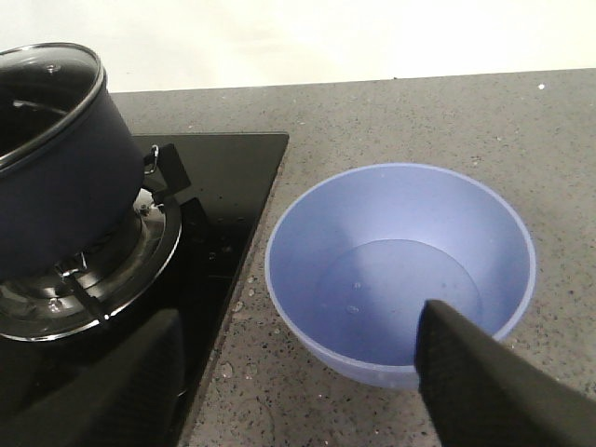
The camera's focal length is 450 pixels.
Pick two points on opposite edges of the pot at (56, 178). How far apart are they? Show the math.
Physical span ≈ 15.9 cm
Opposite edges: (72, 44), (72, 256)
Span in pixels = 256 - 44 = 212 px
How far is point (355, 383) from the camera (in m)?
0.281
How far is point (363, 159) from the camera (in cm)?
43.1
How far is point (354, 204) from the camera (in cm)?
32.5
